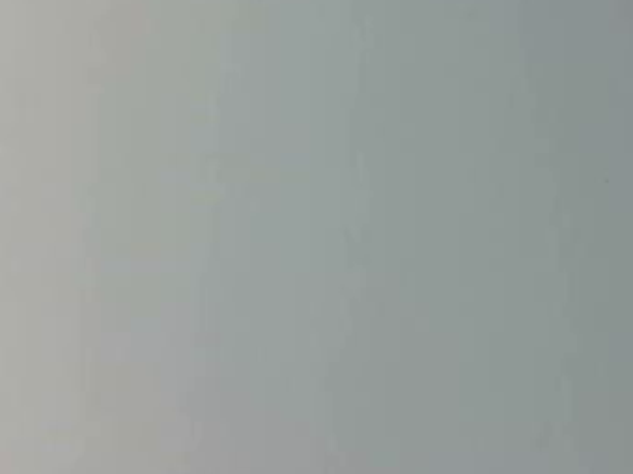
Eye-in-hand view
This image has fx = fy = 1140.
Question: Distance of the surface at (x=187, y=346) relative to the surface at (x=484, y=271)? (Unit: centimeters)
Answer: Close to 13.6 centimeters.

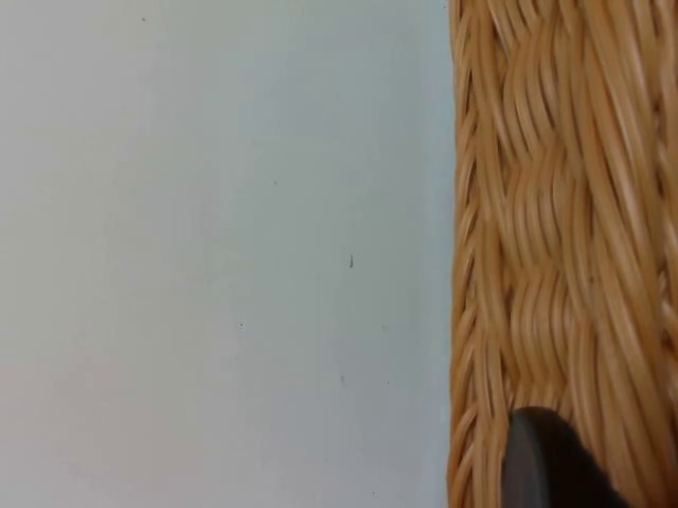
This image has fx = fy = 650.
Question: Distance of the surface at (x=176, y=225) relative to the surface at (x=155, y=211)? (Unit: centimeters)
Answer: Close to 1.1 centimeters.

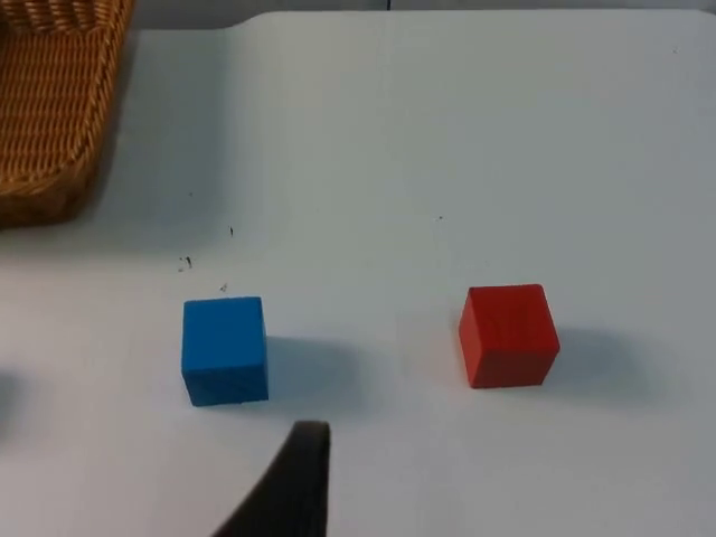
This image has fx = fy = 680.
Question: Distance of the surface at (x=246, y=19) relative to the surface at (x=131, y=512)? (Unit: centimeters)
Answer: Close to 55.4 centimeters.

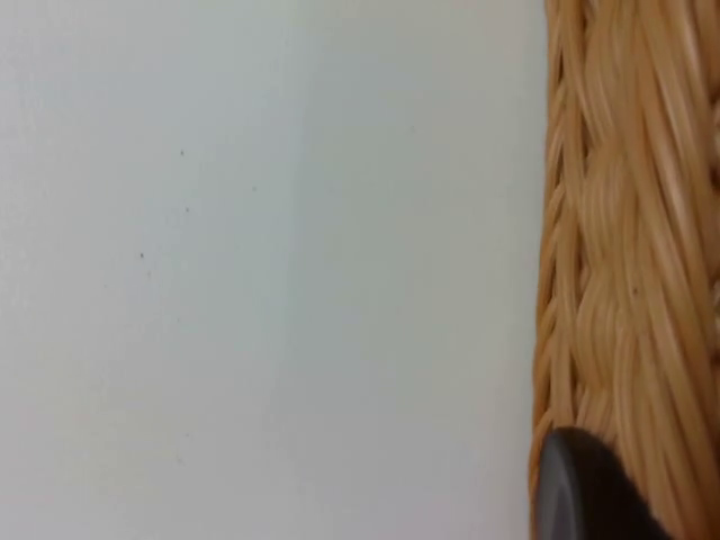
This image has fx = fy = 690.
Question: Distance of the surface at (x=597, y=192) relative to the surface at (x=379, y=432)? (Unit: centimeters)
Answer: Close to 7.7 centimeters.

